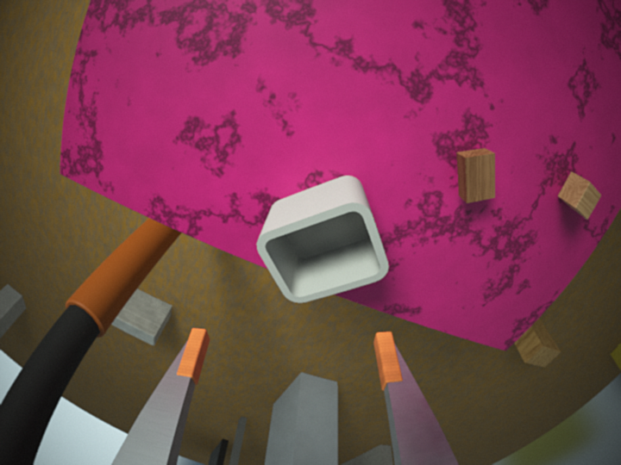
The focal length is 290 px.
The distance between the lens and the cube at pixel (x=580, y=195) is 22.2 cm.
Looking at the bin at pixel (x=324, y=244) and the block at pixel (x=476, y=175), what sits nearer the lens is the block.
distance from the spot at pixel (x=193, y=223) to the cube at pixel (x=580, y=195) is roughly 43.3 cm
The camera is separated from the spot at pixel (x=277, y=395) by 170.6 cm.
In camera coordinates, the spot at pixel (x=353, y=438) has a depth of 205.9 cm.
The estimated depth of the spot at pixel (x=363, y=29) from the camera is 20.1 cm.
